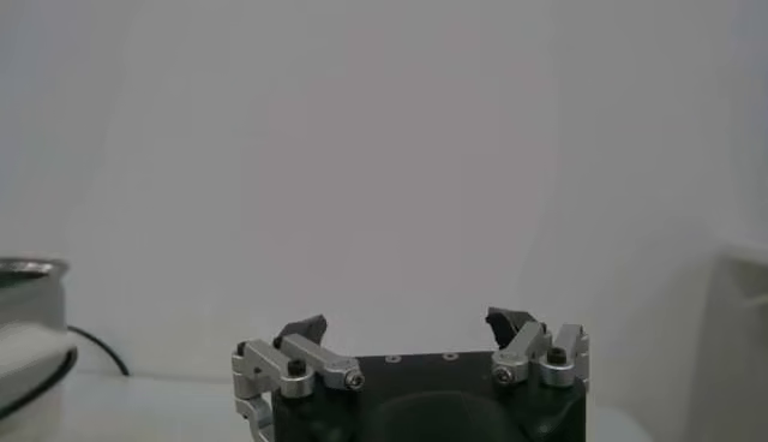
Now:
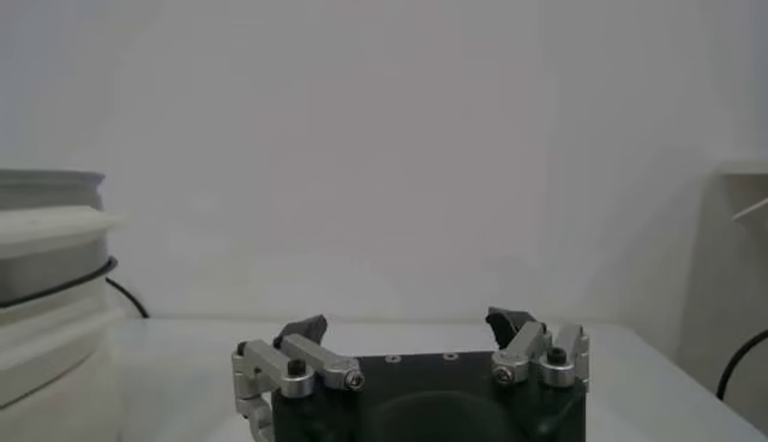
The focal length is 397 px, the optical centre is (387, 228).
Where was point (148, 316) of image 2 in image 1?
[128, 374]
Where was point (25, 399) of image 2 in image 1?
out of view
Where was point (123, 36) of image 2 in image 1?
[117, 94]
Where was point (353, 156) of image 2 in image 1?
[343, 222]
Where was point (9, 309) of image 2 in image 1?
out of view
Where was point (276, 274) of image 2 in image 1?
[261, 337]
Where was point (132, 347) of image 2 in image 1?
[104, 417]
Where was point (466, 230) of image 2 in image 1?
[457, 302]
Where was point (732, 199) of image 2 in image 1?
[739, 283]
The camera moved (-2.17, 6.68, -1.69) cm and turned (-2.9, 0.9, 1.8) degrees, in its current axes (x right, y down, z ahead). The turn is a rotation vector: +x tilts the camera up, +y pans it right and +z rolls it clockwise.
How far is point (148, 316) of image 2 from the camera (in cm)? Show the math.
Match in image 1: (128, 374)
Lens distortion: small
Without the rotation = (128, 374) rotated by (2.9, -0.9, -1.8) degrees = (128, 361)
Parallax in y = 361 − 316 = 45 px
Pixels from centre = 361 − 228 = 133 px
Depth = (focal length × move down − pixels from centre × move ahead) / parallax = (397 × 6.68 − 133 × (-1.69)) / 45 = (2651.96 − (-224.77)) / 45 = 2876.73 / 45 = 63.9 cm
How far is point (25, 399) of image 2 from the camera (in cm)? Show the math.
Match in image 1: out of view, so can't triangulate
Depth by eye ≈ 24.2 cm
